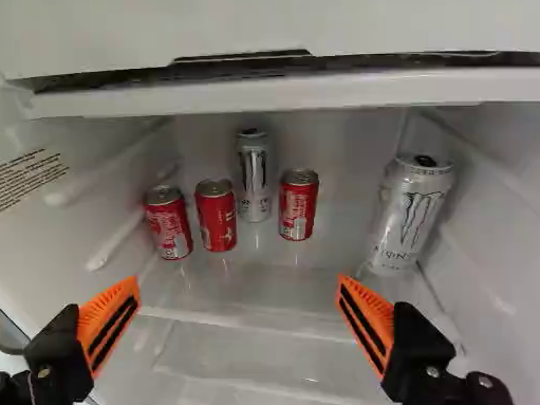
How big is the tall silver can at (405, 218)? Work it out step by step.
Real size ≈ 14.9 cm
Endpoints: (388, 275), (425, 156)
Size in the image = sqrt((425 - 388)^2 + (275 - 156)^2) = 125 px
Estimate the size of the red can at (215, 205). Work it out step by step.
Real size ≈ 11.0 cm
Endpoints: (211, 180), (223, 251)
Size in the image = sqrt((223 - 211)^2 + (251 - 180)^2) = 72 px
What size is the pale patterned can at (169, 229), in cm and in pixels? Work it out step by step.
Real size ≈ 11.1 cm
Endpoints: (160, 185), (175, 258)
Size in the image = sqrt((175 - 160)^2 + (258 - 185)^2) = 75 px
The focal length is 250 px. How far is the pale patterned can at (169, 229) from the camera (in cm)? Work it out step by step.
Distance = focal length * real size / size in the image = 250 * 11.1 / 75 = 37.0 cm
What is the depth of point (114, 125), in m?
0.30
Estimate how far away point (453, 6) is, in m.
0.11
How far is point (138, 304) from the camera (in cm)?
18.9
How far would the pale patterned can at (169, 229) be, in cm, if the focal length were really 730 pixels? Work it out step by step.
Distance = focal length * real size / size in the image = 730 * 11.1 / 75 = 108.0 cm
